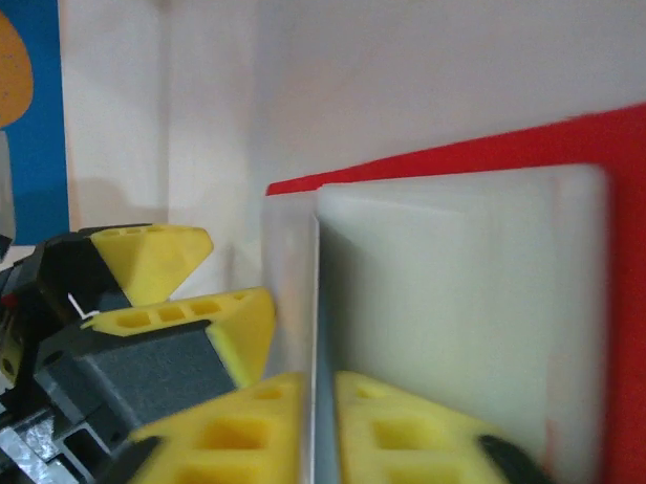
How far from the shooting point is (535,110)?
0.227ft

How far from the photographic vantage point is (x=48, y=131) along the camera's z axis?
1.707 ft

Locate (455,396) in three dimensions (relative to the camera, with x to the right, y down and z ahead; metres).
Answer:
(0.025, 0.029, 0.078)

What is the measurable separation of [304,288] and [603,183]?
3.69 inches

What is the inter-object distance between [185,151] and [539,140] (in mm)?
409

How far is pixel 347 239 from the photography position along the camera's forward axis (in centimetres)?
10.9

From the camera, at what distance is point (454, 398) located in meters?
0.078

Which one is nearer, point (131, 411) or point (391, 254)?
point (391, 254)

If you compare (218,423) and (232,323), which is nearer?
(218,423)

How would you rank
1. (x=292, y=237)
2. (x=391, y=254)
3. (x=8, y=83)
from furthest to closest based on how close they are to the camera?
1. (x=8, y=83)
2. (x=292, y=237)
3. (x=391, y=254)

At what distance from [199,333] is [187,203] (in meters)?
0.317

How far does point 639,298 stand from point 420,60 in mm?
67

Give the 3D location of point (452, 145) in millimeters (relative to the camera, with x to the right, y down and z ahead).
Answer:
(27, -20, 85)

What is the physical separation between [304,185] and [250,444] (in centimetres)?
9.6

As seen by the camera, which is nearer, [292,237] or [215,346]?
[215,346]

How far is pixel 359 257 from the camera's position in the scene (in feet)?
0.344

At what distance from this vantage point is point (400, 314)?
9.1 cm

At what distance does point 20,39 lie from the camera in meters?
0.485

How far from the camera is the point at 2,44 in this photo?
1.571 feet

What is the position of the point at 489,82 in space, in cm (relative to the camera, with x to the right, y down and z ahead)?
(3.1, -3.0, 7.8)

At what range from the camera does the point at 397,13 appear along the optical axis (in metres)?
0.103

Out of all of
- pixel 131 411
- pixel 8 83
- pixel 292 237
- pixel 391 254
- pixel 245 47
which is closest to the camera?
pixel 391 254

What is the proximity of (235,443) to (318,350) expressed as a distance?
0.183 ft
